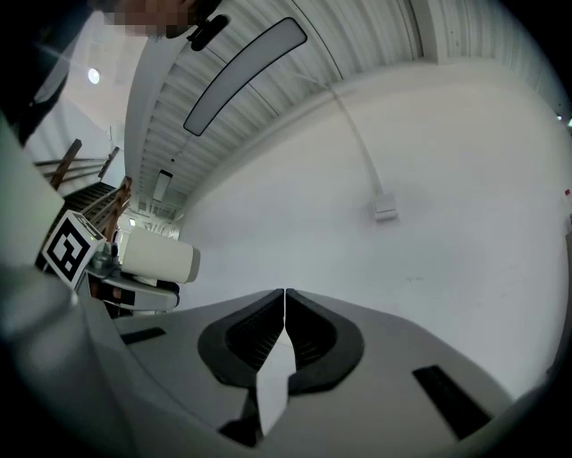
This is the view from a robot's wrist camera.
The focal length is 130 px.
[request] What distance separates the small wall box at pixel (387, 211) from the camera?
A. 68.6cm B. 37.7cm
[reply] B. 37.7cm
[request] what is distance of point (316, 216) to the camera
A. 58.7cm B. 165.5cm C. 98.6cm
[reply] A. 58.7cm
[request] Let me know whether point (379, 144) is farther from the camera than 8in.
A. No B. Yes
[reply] B. Yes
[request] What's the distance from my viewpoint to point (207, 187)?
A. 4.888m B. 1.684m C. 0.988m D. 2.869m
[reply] B. 1.684m
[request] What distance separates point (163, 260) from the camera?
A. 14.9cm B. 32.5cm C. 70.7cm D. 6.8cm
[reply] A. 14.9cm
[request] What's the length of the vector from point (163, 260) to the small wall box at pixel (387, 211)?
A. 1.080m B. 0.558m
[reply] B. 0.558m
